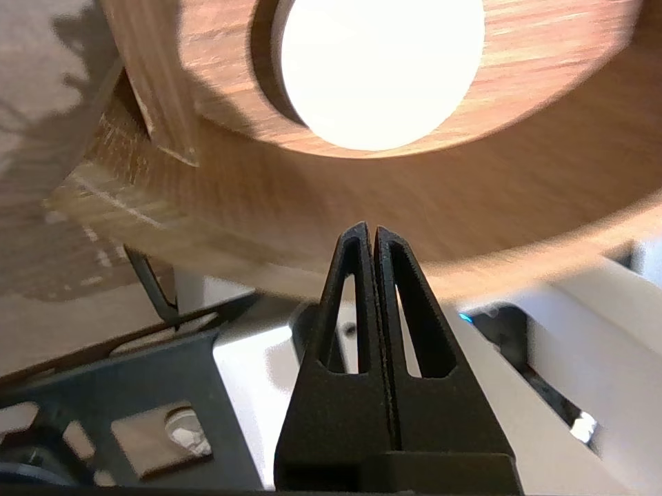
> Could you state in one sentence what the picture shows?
The picture shows a close view of a black gripper in front of a wooden tray-like object with a white disc in it.
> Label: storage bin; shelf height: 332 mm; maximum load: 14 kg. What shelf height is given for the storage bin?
332 mm
> Find which of the white round disc at pixel (379, 69) and the point at (149, 158) lies farther from the camera.
The white round disc at pixel (379, 69).
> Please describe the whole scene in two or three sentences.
A black two-fingered gripper points towards a curved wooden object that holds a round white item. Below the wooden object are white and dark pieces of equipment, including a dark frame with cut-out openings. A brown surface with shadows on it is visible at the left.
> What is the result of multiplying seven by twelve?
Seven multiplied by twelve is eighty-four.
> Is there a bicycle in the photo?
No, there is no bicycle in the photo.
> Give me the depth of the point at (201, 104).
22.3 cm.
> Which of these two is further from the camera: the point at (223, 142), the point at (70, 107)?
The point at (70, 107).
> Let me know the depth of the point at (653, 32).
24.4 cm.
